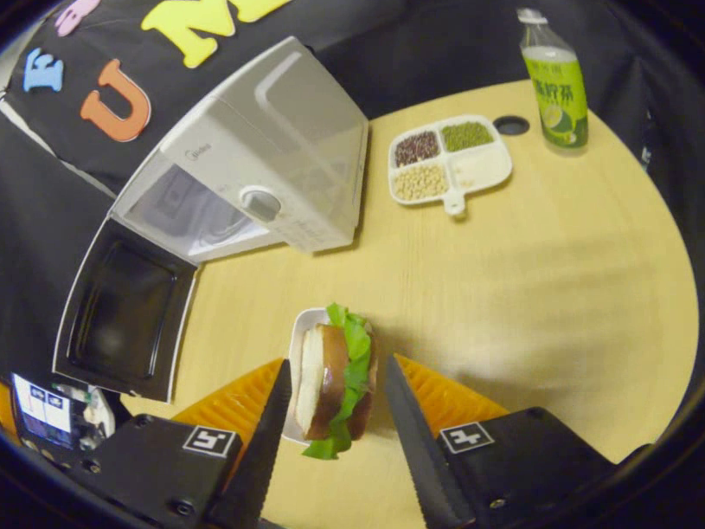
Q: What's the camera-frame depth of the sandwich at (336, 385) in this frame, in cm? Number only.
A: 13.4
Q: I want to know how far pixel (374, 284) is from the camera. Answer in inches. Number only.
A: 12.2
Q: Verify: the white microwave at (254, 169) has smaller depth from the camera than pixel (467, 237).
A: yes
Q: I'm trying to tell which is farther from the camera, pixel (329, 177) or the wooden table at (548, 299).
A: pixel (329, 177)
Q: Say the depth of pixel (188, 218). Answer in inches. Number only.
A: 18.9
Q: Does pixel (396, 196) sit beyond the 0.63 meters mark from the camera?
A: no
